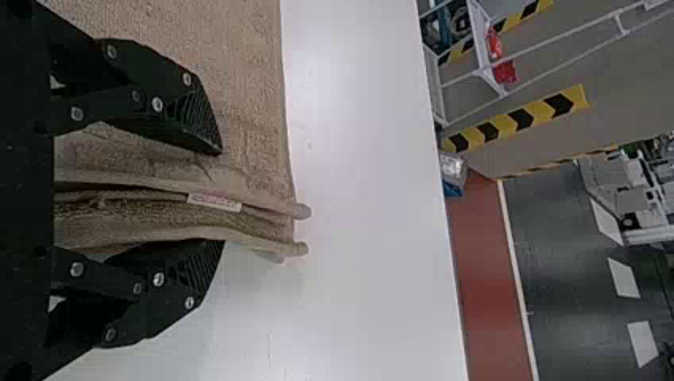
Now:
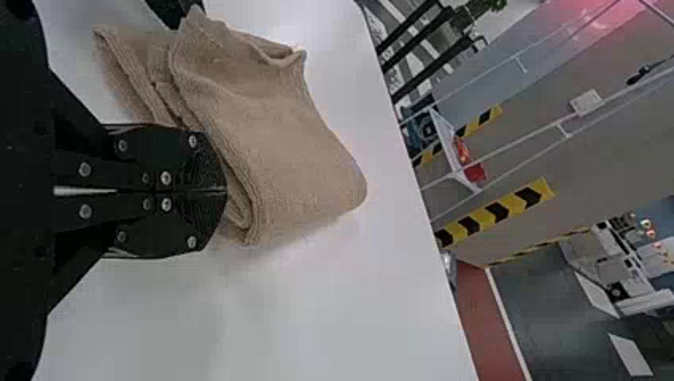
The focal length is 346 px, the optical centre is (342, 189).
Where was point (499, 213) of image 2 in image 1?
[523, 121]
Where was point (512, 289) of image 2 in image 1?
[521, 204]
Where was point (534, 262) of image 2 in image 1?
[551, 183]
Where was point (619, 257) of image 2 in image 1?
[641, 189]
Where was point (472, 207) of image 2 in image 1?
[495, 111]
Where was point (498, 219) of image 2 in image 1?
[520, 128]
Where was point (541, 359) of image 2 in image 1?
[535, 270]
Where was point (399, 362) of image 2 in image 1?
[351, 187]
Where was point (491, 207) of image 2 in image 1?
[515, 113]
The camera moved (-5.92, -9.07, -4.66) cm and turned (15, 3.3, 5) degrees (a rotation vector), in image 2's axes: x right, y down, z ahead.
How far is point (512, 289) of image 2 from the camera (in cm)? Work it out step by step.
Same point in image 1: (521, 204)
Lens distortion: small
With the camera's turn undone = (521, 204) rotated by (-15, -3.3, -5) degrees = (508, 281)
Disparity in y = 281 - 289 = -8 px, too small to triangulate
Estimated depth: about 312.1 cm
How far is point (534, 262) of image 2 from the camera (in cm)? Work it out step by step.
Same point in image 1: (551, 183)
Lens distortion: small
With the camera's turn undone = (551, 183) rotated by (-15, -3.3, -5) degrees = (532, 256)
Disparity in y = 256 - 262 = -6 px, too small to triangulate
Estimated depth: about 415.5 cm
